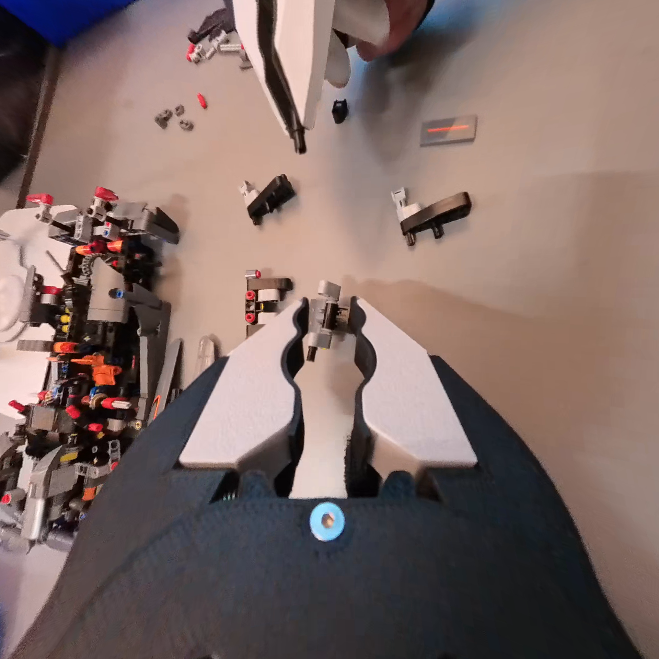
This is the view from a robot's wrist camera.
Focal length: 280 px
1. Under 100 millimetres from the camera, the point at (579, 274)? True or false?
False
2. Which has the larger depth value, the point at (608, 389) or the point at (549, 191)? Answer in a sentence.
Of the point at (608, 389) and the point at (549, 191), the more distant from the viewpoint is the point at (549, 191).
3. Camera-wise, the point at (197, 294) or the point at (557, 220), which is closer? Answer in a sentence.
Comparing the point at (197, 294) and the point at (557, 220), the smaller distance from the camera belongs to the point at (557, 220).
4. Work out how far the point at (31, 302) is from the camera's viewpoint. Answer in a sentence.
In this image, the depth of the point at (31, 302) is roughly 224 millimetres.
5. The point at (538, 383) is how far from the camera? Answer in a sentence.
The estimated depth of the point at (538, 383) from the camera is 145 millimetres.
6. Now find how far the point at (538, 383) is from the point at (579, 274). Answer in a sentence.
The point at (538, 383) lies at a distance from the point at (579, 274) of about 61 millimetres.
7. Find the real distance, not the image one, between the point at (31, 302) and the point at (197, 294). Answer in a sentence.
A string stretched from the point at (31, 302) to the point at (197, 294) would measure 133 millimetres.
